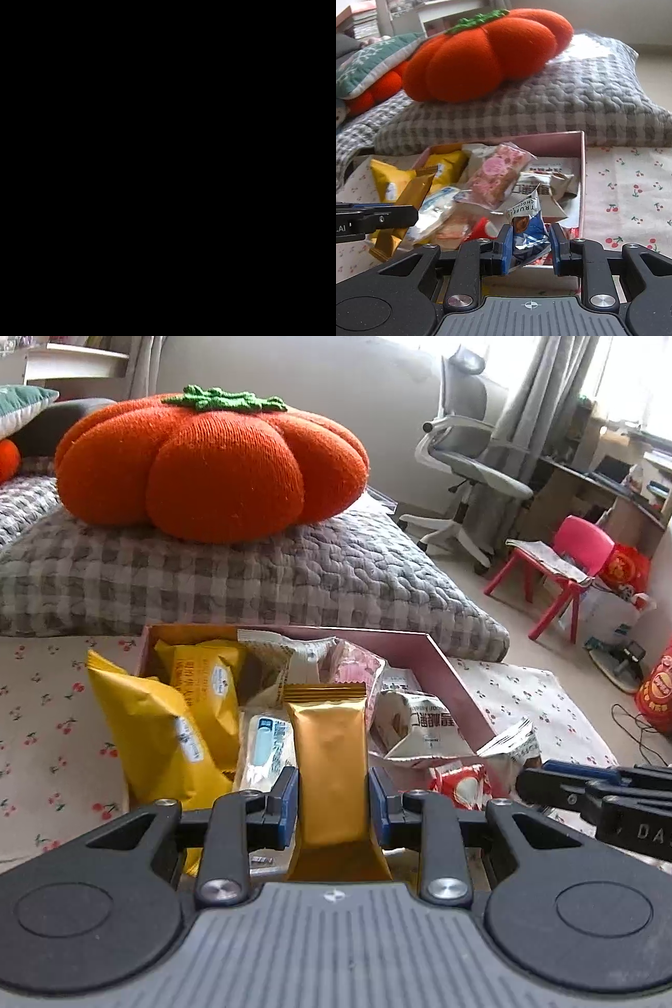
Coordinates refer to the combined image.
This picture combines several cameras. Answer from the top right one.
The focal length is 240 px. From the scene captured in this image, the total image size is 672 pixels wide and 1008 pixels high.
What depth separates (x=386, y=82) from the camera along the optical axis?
2.359ft

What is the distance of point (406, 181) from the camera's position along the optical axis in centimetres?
30.0

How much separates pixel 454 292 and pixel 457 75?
369mm

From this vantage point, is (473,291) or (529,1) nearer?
(473,291)

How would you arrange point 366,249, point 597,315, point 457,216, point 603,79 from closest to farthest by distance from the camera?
point 597,315 < point 457,216 < point 366,249 < point 603,79

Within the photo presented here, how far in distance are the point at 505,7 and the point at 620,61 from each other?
1.69m

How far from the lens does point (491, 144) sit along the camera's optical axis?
14.15 inches

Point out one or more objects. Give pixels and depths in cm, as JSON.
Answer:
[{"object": "pink packet", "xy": [496, 177], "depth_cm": 28.2}]

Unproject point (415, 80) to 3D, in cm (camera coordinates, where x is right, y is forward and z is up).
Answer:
(-17.5, 43.3, 16.7)

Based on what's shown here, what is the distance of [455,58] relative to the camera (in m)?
0.37

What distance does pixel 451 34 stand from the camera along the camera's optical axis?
0.44 meters

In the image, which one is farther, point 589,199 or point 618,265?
point 589,199

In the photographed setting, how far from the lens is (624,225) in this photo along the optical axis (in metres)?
0.23

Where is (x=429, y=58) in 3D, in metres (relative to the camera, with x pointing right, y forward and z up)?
(-0.146, 0.413, 0.205)

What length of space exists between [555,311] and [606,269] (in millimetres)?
27

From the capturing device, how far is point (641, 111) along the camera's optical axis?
31.3cm

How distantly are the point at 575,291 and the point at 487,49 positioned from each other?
357 mm

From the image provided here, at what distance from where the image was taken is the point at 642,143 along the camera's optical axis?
321 millimetres
